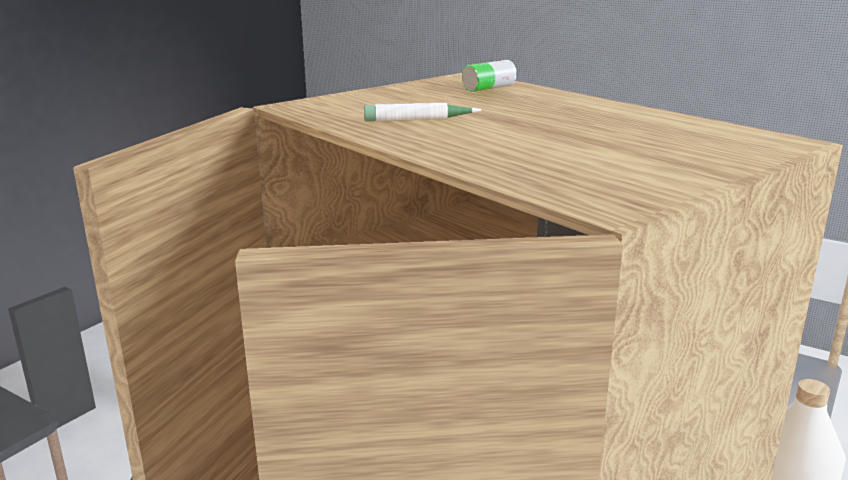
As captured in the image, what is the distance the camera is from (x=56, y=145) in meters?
3.15

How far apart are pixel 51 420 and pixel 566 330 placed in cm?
202.2

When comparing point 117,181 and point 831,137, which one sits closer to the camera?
point 117,181

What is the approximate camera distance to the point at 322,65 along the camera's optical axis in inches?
167.22

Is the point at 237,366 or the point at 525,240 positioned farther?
the point at 237,366

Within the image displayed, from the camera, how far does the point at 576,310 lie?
0.40 meters

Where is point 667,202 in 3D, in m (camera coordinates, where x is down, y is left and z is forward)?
(-0.022, -0.144, 0.448)

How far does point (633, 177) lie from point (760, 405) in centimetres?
24.7

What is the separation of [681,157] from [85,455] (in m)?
2.63

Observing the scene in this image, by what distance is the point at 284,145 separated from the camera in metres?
0.71

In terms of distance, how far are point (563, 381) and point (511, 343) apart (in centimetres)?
4.0

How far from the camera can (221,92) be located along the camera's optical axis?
12.600ft

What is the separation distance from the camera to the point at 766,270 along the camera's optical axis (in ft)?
1.76

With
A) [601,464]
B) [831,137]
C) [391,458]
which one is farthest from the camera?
[831,137]

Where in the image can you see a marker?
(414, 111)

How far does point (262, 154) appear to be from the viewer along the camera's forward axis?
70.2 cm

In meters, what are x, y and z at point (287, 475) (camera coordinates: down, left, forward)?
(0.133, 0.077, 0.428)

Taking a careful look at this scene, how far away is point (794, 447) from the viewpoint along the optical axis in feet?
2.62
